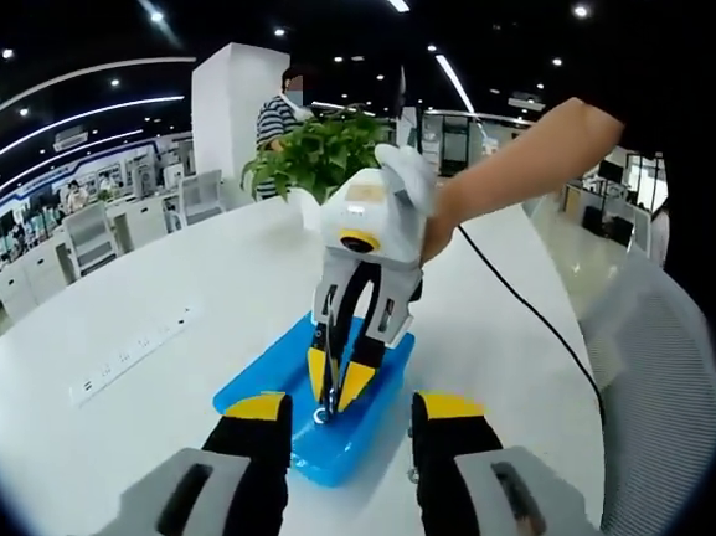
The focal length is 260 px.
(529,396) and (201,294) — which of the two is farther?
(201,294)

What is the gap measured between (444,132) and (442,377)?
6321 millimetres

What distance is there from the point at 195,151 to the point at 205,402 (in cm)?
377.6

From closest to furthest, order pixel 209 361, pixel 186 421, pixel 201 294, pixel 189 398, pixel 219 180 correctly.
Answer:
pixel 186 421 → pixel 189 398 → pixel 209 361 → pixel 201 294 → pixel 219 180

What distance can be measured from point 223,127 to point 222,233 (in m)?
2.646

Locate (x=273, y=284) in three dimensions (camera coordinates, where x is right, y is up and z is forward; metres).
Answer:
(-0.152, -0.030, 0.455)

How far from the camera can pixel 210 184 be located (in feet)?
7.187

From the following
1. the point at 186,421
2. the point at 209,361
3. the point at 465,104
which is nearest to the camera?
the point at 186,421

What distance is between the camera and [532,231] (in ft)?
2.518

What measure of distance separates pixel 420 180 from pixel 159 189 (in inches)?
137.21

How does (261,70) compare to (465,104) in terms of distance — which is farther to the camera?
(465,104)

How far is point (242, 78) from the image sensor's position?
7.711ft

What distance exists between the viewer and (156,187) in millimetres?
2385

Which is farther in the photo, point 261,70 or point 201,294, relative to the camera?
point 261,70

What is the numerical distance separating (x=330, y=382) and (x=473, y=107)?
6368 mm

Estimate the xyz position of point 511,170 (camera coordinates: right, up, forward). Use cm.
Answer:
(14.9, 9.5, 20.9)

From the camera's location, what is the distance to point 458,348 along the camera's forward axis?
0.304 meters

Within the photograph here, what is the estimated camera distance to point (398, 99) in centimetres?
165.7

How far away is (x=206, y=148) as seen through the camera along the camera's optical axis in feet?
9.017

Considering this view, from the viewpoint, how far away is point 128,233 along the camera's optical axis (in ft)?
5.513

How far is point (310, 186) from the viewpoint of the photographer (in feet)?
1.803

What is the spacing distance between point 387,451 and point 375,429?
0.081 ft

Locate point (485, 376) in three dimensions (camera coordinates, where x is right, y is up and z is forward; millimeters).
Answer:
(148, -123, 257)
